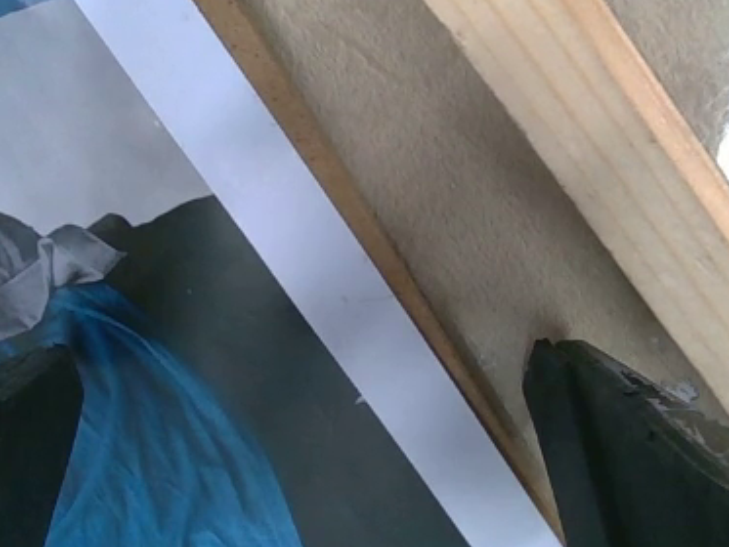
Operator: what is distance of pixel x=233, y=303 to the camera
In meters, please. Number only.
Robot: 0.148
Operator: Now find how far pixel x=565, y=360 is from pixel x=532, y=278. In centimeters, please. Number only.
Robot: 1.5
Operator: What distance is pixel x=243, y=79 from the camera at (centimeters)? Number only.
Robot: 13.1
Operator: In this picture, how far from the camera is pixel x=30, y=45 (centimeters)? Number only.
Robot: 13.1
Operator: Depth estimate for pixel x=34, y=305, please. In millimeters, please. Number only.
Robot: 152
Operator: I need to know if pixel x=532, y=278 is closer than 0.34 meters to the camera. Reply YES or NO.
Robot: YES.
